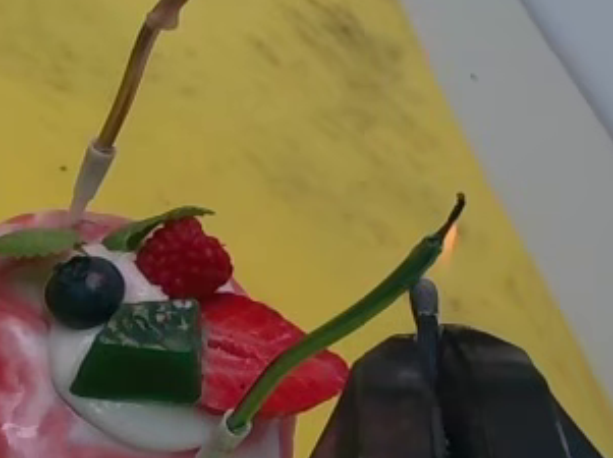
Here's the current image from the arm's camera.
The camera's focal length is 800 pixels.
**Question:** What's the depth to the pinkish candle located at 143,45?
**Answer:** 0.159 meters

**Question:** In this image, which is closer: the point at 499,255 or the green candle located at 326,334?
**Answer:** The green candle located at 326,334

**Question:** How much distance separates the camera from the point at 176,406?
**Answer:** 0.151 meters

**Question:** Tell me the distance from the viewpoint to the point at 27,428.
**Answer:** 0.142 meters

**Question:** Any idea how far the green candle located at 326,334 is from the pinkish candle located at 143,45?
**Answer:** 0.070 meters

**Question:** What distance is there between the point at 29,397 and the point at 499,255?
**Answer:** 0.320 meters

**Question:** What is the true 3D distance from the point at 27,428 to the point at 337,137?
**Answer:** 0.288 meters

**Question:** depth of the point at 337,137
**Answer:** 0.409 meters

